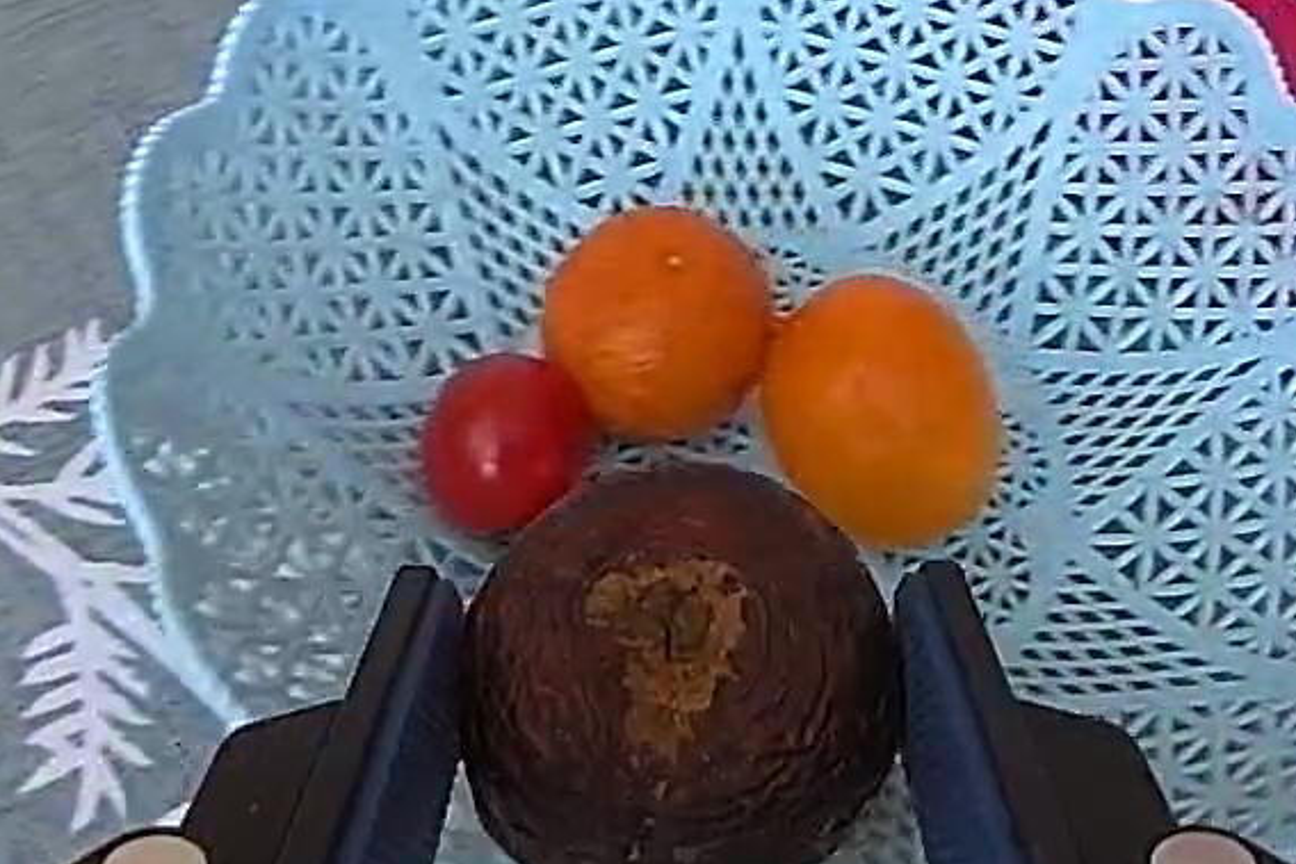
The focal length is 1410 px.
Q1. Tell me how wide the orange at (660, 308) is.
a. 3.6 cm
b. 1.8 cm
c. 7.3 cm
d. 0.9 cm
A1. a

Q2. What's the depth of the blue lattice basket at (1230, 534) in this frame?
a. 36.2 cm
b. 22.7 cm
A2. b

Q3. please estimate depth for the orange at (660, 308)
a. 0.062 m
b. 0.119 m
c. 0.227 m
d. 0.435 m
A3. c

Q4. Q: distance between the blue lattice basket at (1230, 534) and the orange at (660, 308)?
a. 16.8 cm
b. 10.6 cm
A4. b

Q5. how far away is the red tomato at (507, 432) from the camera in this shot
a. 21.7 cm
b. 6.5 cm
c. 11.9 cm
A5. a

